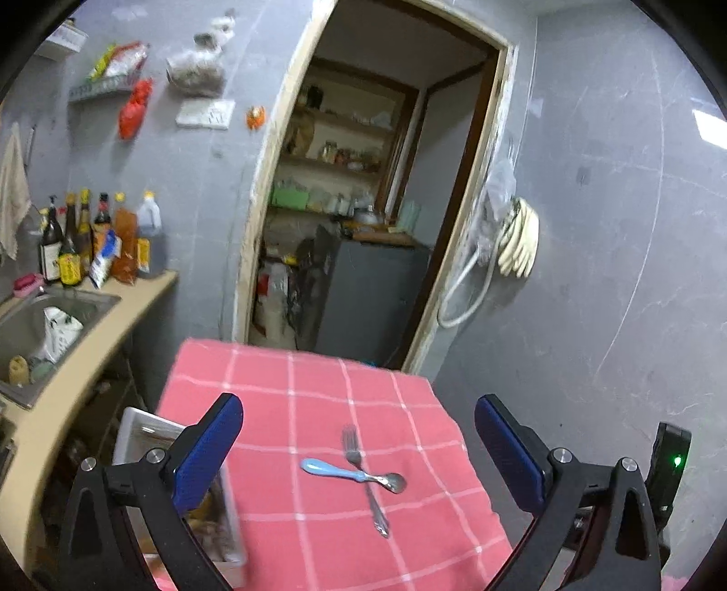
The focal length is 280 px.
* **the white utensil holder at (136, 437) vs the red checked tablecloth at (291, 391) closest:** white utensil holder
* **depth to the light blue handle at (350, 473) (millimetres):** 339
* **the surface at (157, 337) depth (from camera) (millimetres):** 818
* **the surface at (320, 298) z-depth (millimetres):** 1435
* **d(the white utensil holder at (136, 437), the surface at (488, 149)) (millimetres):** 1160
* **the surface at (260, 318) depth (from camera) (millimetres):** 1860
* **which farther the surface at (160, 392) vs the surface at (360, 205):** surface at (360, 205)
